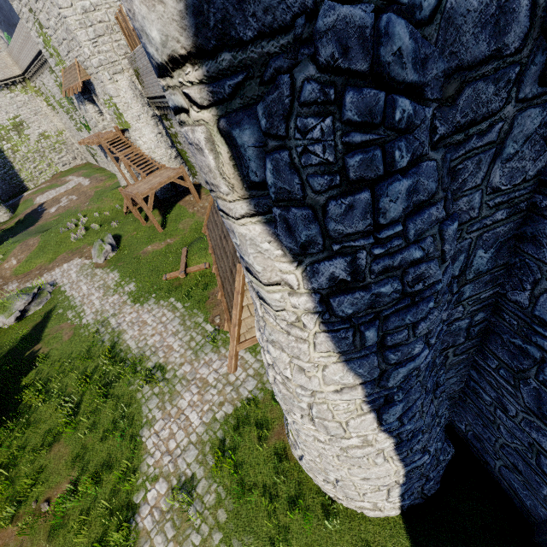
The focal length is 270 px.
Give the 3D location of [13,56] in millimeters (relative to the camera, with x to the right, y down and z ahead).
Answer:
(-35505, -29558, 37312)

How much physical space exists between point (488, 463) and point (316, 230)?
7857 millimetres

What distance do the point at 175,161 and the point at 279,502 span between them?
80.8 ft

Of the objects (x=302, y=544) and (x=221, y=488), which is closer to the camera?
(x=302, y=544)

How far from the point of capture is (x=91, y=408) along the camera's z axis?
36.2 ft

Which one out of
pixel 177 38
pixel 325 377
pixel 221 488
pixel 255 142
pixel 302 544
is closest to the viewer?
pixel 177 38

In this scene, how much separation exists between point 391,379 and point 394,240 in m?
2.11

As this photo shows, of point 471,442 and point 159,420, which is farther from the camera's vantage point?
point 159,420

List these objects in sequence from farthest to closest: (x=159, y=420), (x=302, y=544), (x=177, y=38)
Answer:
(x=159, y=420), (x=302, y=544), (x=177, y=38)

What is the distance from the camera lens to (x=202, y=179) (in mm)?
23516

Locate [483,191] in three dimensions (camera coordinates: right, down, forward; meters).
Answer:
(2.15, -0.84, 2.80)

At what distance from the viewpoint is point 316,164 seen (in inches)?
76.9

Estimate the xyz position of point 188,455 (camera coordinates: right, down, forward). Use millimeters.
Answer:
(-2692, 5775, 8656)

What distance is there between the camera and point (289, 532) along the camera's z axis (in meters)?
6.69

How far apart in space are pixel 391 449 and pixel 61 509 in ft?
33.1

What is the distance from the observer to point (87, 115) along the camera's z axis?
26.2 meters

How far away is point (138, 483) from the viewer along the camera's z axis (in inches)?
333

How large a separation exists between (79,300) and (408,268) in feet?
66.0

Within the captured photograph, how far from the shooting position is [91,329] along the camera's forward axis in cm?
1416

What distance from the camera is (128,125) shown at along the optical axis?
21.8 m

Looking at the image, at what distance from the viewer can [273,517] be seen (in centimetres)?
699

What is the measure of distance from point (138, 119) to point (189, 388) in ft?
69.2

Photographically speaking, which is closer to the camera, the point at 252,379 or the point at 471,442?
the point at 471,442
